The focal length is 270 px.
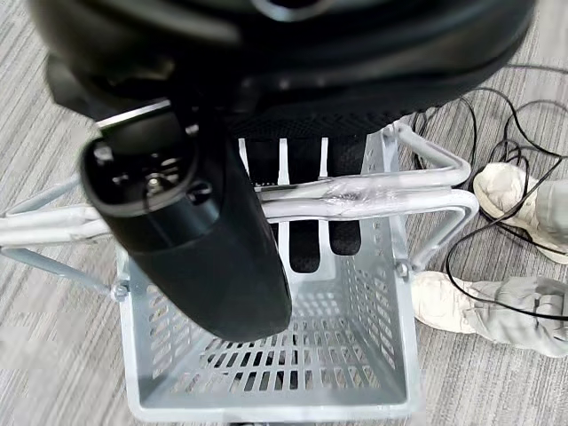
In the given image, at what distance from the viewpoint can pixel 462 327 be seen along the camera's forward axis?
0.562 m

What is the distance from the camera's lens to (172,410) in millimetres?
231

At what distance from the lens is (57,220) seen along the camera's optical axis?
5.57 inches

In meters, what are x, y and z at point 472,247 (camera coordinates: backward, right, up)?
(-0.593, 0.417, -0.060)

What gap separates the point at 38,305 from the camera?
583 millimetres

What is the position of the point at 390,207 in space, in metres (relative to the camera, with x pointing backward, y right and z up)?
(-0.098, 0.039, 0.005)

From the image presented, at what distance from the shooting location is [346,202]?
9.5cm

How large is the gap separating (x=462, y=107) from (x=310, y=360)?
2.244 feet

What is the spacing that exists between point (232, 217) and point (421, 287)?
613mm

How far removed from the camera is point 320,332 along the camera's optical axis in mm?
353

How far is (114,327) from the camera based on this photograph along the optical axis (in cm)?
57.5

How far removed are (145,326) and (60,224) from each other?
14.5 centimetres

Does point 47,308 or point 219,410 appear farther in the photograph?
point 47,308

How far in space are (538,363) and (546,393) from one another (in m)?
0.062

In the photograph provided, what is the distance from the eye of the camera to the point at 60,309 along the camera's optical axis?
58.2 centimetres

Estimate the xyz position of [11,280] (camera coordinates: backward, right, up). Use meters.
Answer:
(-0.592, -0.606, -0.135)

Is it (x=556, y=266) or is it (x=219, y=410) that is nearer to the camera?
(x=219, y=410)

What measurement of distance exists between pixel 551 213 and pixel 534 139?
181 mm

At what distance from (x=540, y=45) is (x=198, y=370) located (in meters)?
1.071

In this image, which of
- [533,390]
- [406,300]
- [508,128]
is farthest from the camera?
[508,128]

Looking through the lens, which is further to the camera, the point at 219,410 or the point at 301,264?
the point at 219,410

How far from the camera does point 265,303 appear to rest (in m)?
0.084

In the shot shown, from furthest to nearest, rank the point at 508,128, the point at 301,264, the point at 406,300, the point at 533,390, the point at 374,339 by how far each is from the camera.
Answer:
the point at 508,128, the point at 533,390, the point at 374,339, the point at 406,300, the point at 301,264
